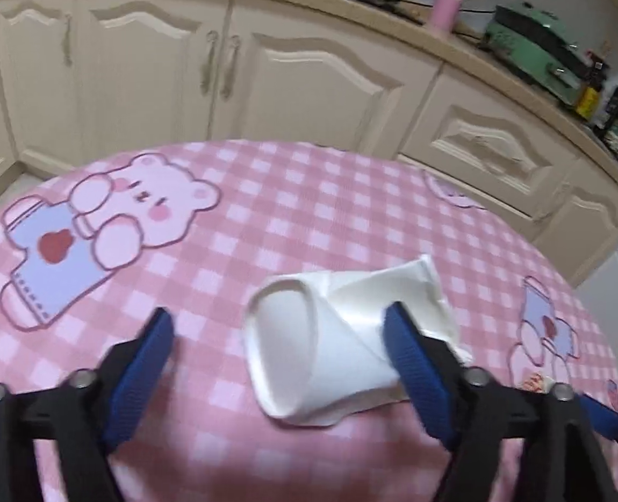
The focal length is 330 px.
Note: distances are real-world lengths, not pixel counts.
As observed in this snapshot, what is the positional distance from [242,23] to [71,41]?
454 mm

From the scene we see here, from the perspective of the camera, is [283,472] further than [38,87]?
No

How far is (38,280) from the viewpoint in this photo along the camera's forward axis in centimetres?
11.6

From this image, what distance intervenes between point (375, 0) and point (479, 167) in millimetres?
455

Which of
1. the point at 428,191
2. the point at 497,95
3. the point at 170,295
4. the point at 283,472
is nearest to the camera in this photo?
the point at 283,472

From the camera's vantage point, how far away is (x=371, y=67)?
1.744 feet

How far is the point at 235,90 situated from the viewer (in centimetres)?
60.1

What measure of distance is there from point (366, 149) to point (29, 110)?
3.265 ft

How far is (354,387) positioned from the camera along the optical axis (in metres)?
0.105

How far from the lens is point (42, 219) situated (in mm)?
135

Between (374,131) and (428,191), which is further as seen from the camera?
(374,131)

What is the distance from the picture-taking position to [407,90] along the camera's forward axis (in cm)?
55.1

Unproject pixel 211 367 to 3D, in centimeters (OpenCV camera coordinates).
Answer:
(-3.9, 4.8, 12.5)

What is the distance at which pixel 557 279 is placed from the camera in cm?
24.7

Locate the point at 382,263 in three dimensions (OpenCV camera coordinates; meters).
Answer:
(0.043, 0.008, 0.191)

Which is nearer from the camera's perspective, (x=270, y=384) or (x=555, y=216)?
(x=270, y=384)

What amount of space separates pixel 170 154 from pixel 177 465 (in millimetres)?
180

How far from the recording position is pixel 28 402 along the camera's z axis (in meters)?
0.056

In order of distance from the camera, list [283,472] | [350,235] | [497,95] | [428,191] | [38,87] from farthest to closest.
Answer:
[38,87], [497,95], [428,191], [350,235], [283,472]

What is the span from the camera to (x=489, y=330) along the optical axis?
18.4 centimetres

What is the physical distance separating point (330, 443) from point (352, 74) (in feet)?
1.943

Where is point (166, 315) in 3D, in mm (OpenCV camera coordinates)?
(-49, 23, 107)

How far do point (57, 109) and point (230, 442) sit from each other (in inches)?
38.84
